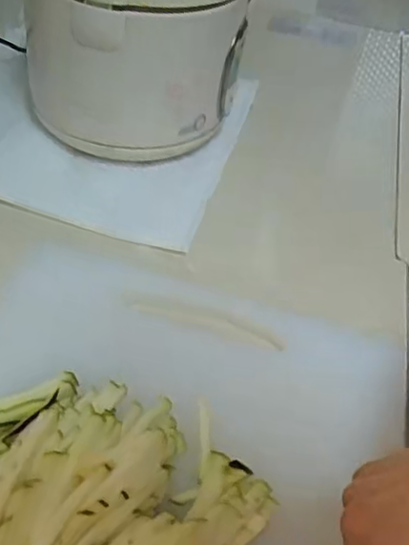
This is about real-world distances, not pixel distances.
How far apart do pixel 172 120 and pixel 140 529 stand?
390mm

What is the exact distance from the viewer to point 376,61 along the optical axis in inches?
40.48

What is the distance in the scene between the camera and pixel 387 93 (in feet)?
3.479

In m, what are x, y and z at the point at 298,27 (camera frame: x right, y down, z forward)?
(0.152, -0.397, 0.981)

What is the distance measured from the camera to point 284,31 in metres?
0.971

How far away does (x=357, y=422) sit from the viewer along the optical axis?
0.509 metres

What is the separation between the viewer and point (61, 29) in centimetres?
56.7

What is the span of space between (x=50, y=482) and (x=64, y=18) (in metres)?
0.412

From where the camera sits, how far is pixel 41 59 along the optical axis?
0.620 metres

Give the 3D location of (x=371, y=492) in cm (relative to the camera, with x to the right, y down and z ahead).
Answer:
(8.4, 11.1, 32.3)

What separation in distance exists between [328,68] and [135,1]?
56.6 cm

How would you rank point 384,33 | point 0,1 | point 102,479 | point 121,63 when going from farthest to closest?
point 384,33
point 0,1
point 121,63
point 102,479

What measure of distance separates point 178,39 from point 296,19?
1.665ft

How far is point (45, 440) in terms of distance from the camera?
372 mm

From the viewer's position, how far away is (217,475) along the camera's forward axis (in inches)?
15.89

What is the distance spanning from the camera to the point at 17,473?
35.2cm

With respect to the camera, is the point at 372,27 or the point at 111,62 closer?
the point at 111,62

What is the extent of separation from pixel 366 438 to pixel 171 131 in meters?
0.344

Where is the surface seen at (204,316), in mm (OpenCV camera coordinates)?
(0, 37, 525)

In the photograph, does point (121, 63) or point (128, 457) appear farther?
point (121, 63)

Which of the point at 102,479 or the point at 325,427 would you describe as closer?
the point at 102,479

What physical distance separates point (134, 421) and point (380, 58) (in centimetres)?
83.0

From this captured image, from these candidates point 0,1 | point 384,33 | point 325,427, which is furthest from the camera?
point 384,33
